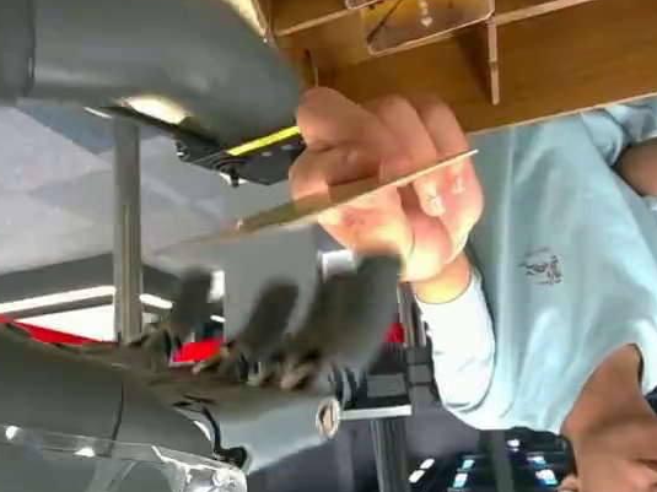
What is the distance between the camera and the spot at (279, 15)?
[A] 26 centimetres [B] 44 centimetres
[A] 26 centimetres
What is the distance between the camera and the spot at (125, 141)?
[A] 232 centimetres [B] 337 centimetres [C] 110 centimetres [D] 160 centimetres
[D] 160 centimetres
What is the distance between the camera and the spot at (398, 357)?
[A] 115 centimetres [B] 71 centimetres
[A] 115 centimetres
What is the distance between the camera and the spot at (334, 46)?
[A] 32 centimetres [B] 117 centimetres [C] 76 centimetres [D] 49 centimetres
[A] 32 centimetres
